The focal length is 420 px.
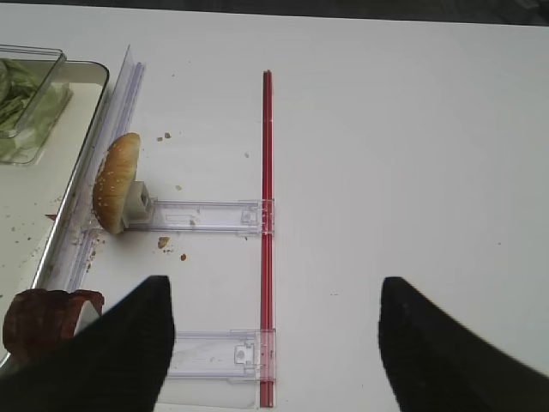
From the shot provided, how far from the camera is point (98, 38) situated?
573 mm

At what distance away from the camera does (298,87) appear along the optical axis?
537 mm

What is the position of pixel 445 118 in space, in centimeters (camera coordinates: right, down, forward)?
(20.6, -9.2, 51.5)

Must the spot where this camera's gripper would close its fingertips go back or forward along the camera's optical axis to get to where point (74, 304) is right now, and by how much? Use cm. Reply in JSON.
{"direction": "forward", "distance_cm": 16.6}

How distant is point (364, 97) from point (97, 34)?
0.37m

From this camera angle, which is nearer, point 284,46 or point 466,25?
point 284,46

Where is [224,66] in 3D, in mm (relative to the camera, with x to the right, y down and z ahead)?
(-69, -167, 553)

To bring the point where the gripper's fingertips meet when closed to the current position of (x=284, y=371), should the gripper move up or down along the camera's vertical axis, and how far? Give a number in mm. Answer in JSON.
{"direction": "down", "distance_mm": 105}

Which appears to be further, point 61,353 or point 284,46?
point 284,46

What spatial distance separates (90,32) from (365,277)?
49.2cm

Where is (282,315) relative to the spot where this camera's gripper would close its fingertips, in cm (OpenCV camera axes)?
(0.5, 7.0, 23.4)

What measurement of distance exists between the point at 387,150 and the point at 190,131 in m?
0.23

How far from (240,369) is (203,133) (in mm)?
260

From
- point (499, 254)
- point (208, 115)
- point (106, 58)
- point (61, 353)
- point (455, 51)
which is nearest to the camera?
point (61, 353)

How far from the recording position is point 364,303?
364 millimetres

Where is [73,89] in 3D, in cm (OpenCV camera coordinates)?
(-24.4, -12.4, 50.7)

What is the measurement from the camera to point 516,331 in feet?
1.17

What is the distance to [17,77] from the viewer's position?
18.89 inches

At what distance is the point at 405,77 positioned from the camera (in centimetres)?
56.0

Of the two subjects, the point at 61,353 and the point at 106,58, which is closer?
the point at 61,353

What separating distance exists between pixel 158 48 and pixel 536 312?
0.53 meters

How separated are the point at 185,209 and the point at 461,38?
0.49m

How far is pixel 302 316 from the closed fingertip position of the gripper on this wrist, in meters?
0.25

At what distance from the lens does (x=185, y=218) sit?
0.41 m

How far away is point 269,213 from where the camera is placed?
16.34 inches

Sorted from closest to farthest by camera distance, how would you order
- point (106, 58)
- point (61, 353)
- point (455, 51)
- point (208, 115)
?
point (61, 353)
point (208, 115)
point (106, 58)
point (455, 51)

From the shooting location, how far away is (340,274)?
1.245 ft
